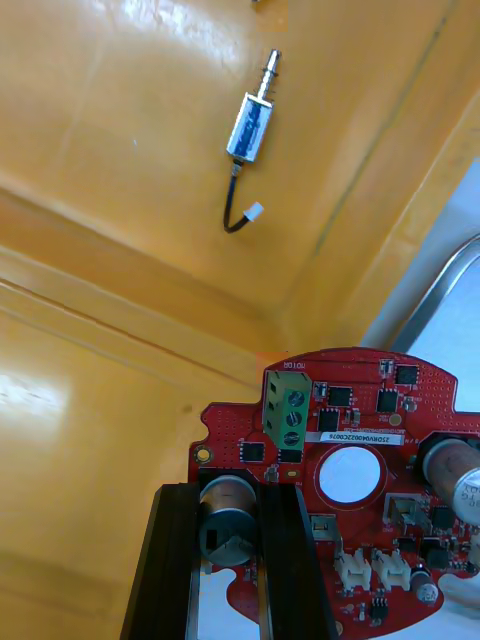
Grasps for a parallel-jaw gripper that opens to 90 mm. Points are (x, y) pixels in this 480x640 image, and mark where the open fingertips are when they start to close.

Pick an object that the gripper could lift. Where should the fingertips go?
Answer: [[210, 130], [276, 154]]

